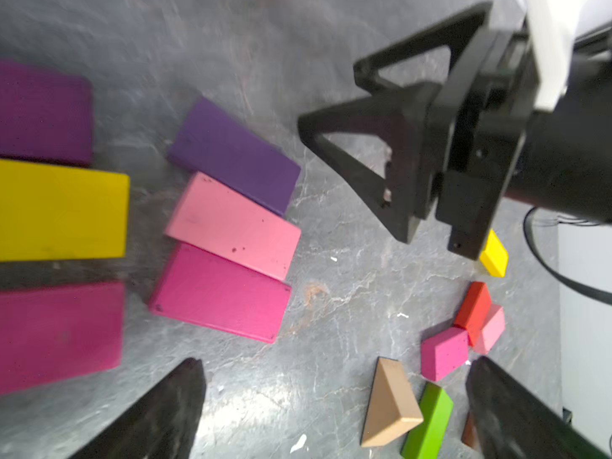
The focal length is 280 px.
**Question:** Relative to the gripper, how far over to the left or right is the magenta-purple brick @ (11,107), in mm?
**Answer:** 103 millimeters to the left.

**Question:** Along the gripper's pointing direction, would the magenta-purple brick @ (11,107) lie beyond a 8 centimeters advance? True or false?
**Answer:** False.

